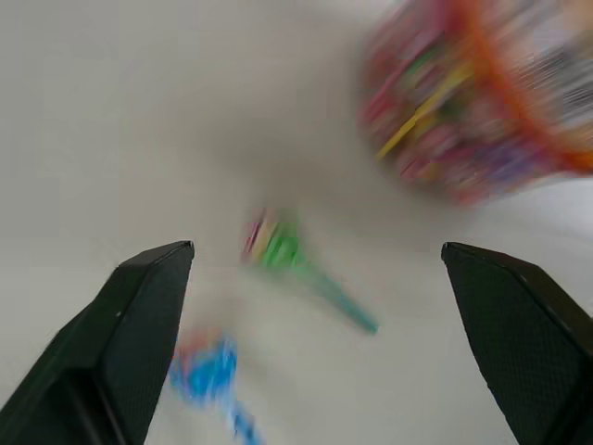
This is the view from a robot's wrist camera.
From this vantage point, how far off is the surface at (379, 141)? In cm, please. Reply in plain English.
Roughly 19.9cm.
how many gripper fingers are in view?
there are two gripper fingers.
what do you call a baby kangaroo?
a baby kangaroo is called a joey.
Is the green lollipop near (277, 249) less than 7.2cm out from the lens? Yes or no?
no
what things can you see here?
two dark gripper fingers, a green lollipop-like item, a blue one, and a clear tub full of colorful stuff with an orange band.
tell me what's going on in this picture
a gripper with two dark fingers is over a pale surface with a green item and a blue item that look like wrapped lollipops, and a clear tub of colorful things sits at the top right.
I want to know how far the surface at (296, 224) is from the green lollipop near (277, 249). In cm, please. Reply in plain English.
1.5cm
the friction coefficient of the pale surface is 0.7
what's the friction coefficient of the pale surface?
it's 0.7.
